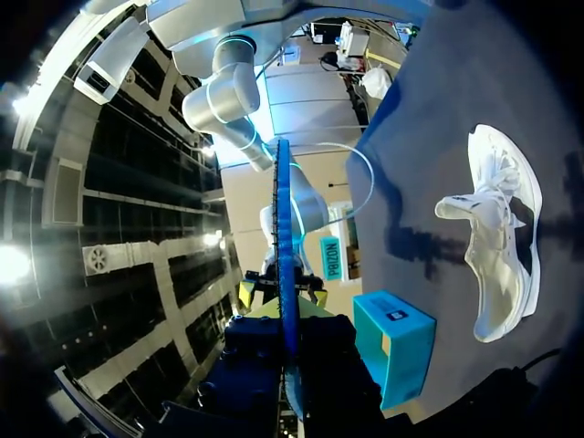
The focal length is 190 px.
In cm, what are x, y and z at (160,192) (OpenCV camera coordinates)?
(-342.7, -83.1, 420.3)

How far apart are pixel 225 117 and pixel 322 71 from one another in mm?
2560

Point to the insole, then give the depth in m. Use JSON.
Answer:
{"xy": [285, 265], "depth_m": 0.079}

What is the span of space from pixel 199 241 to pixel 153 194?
224.7 centimetres

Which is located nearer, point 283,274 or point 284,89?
point 283,274

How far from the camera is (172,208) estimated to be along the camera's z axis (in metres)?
4.689

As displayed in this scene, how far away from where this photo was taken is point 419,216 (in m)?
0.426

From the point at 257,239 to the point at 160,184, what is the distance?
3.754 m

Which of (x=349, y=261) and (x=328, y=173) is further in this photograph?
(x=328, y=173)

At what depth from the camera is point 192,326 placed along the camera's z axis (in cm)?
466.2

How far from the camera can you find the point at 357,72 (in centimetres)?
165.2

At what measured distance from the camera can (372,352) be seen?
2.148ft

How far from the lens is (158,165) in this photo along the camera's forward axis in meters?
4.103

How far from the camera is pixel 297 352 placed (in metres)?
0.068

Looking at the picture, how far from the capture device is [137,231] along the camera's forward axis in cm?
342.7

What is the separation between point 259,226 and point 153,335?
4074 mm

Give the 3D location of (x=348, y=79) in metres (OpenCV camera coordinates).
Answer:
(0.805, -2.004, 2.052)

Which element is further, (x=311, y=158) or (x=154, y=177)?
(x=154, y=177)
